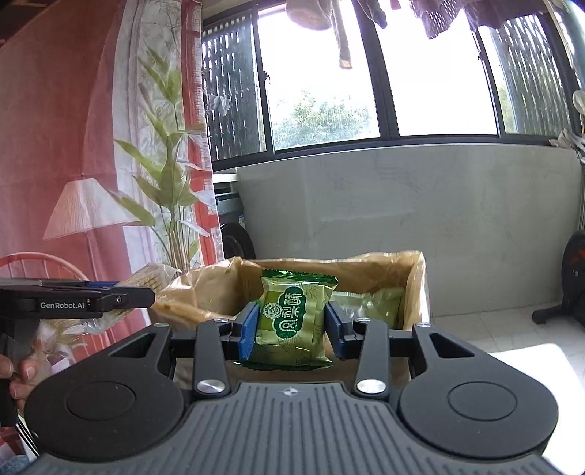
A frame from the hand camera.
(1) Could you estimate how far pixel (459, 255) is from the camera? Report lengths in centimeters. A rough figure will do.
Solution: ~133 centimeters
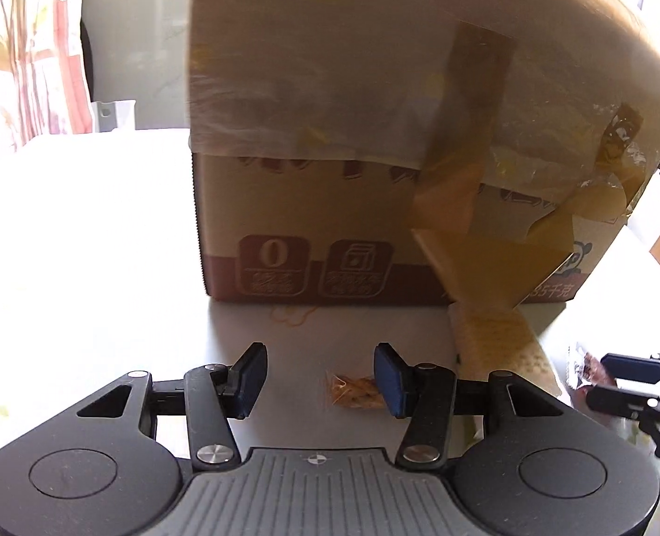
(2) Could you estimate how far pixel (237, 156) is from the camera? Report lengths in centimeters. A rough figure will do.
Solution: ~14 centimeters
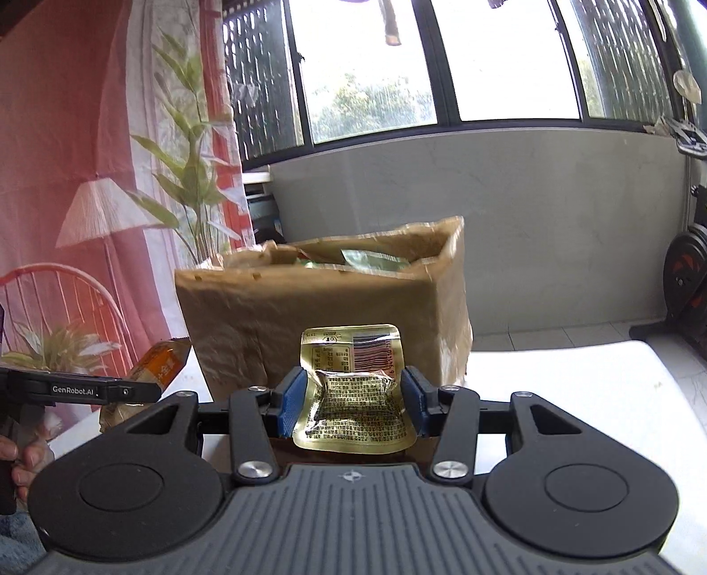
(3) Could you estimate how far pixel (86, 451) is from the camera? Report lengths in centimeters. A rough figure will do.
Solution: ~5 centimeters
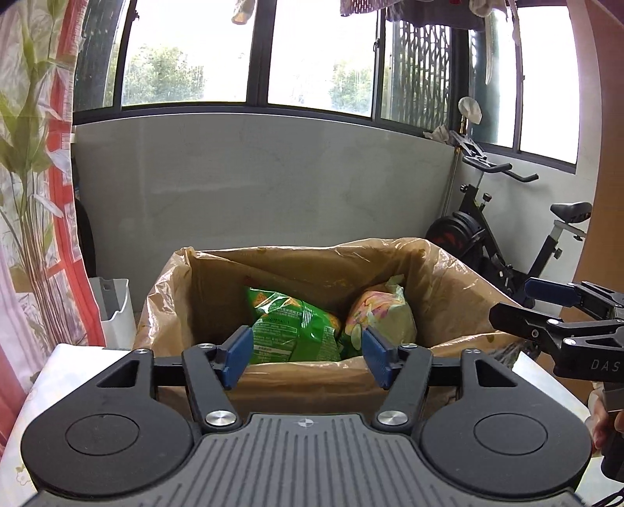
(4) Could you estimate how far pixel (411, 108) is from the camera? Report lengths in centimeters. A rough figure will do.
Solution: ~175 centimeters
